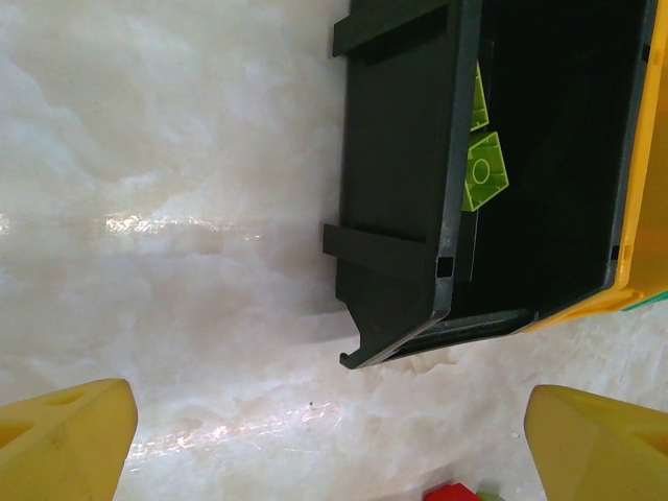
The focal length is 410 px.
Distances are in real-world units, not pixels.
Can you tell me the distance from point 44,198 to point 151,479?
0.125m

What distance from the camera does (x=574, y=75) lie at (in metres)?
0.203

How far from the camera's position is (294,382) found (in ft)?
0.679

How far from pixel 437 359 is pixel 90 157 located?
21.7cm

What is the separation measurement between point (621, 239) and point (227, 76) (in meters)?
0.194

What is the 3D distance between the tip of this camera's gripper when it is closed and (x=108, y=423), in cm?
4.7

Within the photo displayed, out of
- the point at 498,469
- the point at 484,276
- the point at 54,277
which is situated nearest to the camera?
the point at 54,277

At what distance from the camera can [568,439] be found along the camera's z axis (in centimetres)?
7.9

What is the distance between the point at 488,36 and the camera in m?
0.233

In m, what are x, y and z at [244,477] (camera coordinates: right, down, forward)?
(-0.041, 0.110, 0.201)

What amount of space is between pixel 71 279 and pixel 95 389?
0.084m

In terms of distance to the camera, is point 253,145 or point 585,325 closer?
point 253,145

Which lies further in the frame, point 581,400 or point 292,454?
point 292,454

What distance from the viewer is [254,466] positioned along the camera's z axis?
0.203m

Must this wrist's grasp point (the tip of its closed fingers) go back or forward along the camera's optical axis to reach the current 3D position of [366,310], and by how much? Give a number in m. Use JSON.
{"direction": "forward", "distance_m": 0.087}

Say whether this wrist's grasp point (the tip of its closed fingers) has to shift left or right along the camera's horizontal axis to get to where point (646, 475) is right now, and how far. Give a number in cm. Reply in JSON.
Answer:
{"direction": "right", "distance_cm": 4.7}

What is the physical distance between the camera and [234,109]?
171 millimetres

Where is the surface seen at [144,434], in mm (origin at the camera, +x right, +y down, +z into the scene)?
(-78, 77, 173)

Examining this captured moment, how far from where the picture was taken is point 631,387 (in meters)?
0.414

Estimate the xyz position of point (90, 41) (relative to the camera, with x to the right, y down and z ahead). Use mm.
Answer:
(-83, -75, 142)

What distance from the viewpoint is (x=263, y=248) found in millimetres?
187

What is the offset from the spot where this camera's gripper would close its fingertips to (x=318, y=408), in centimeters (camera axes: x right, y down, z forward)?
(-0.5, 4.8, 12.4)

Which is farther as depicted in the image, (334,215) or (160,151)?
(334,215)

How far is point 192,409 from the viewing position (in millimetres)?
182

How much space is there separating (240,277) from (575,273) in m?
0.166

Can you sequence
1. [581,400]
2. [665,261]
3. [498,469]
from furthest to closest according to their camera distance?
[498,469] > [665,261] > [581,400]

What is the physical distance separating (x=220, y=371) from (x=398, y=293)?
0.293 feet
